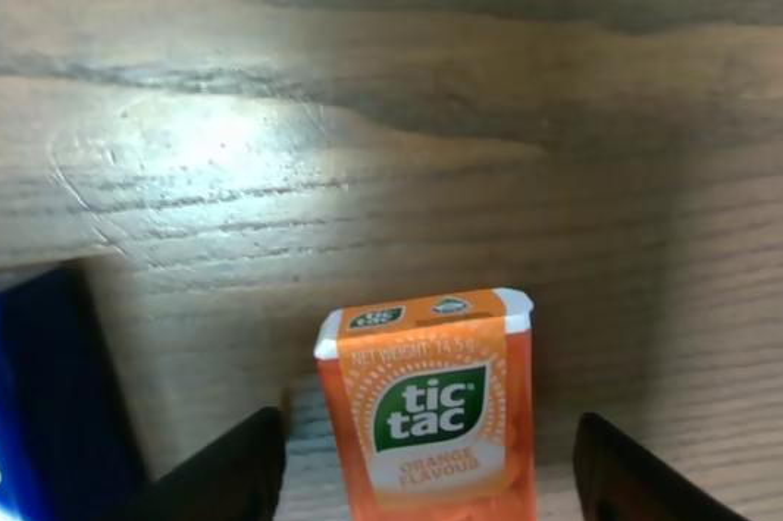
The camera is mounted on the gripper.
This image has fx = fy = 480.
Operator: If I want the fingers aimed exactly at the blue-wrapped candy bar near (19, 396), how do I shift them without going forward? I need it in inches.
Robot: Lining the jaws up with the blue-wrapped candy bar near (19, 396) requires a translation of 2.4in left and 1.0in up.
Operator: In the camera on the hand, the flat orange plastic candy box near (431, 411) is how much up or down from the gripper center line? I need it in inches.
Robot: Viewed through the wrist-mounted camera, the flat orange plastic candy box near (431, 411) is displaced vertically from the gripper's boresight by 0.6in up.
